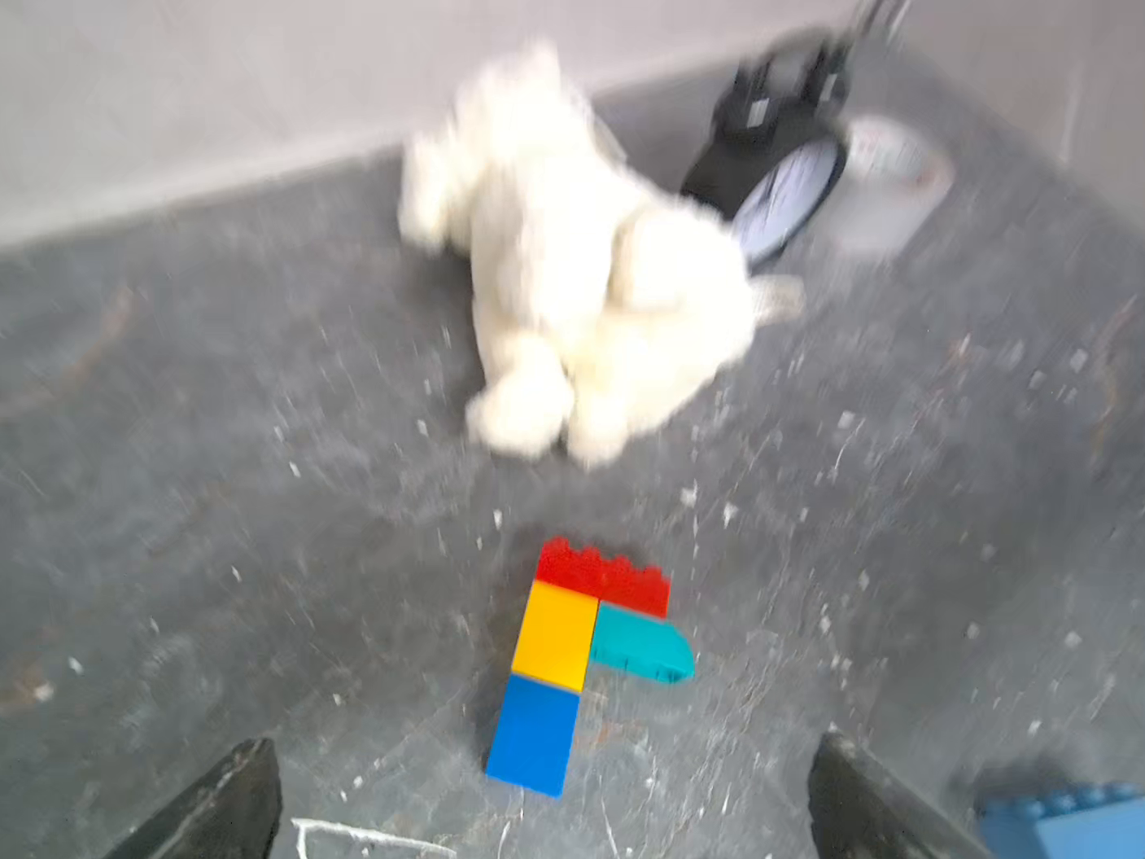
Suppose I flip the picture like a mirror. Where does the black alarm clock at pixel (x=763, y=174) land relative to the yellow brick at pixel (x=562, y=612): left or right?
Left.
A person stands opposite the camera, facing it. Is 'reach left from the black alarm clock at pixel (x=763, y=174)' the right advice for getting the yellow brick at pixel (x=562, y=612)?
No.
